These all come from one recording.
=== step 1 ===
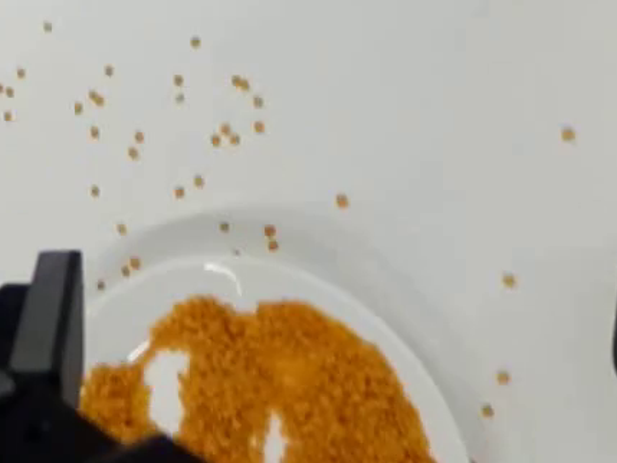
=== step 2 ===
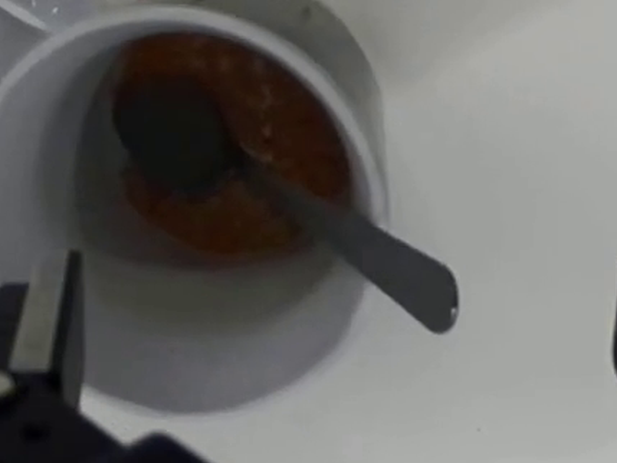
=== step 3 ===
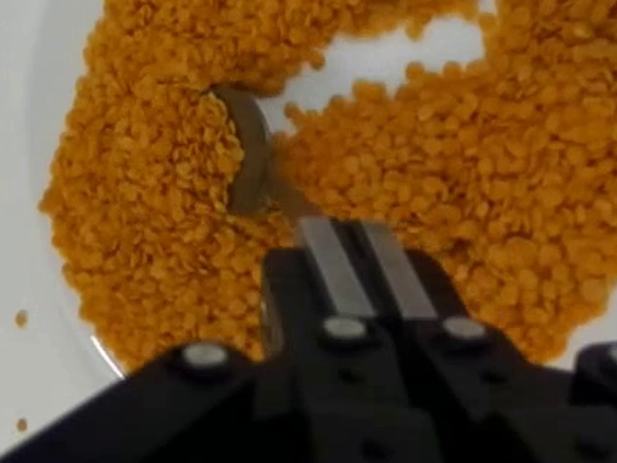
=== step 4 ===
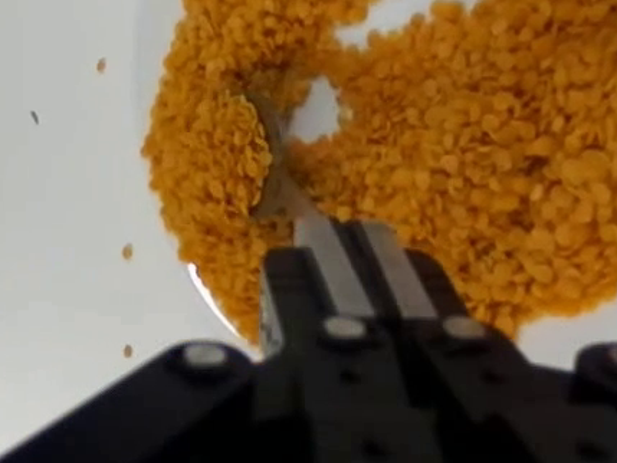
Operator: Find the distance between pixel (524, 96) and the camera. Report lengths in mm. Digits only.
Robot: 226
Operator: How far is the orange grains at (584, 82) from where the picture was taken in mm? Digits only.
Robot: 216
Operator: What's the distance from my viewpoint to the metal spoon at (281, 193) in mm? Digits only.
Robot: 266
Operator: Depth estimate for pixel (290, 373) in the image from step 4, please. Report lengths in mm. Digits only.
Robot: 122
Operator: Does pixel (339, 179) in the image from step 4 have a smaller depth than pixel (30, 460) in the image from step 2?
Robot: no
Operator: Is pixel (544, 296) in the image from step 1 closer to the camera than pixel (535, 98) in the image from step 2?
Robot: no
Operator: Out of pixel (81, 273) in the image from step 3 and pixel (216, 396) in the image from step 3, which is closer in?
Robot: pixel (216, 396) in the image from step 3
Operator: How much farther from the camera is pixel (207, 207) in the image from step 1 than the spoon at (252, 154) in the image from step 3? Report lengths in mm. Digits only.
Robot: 147
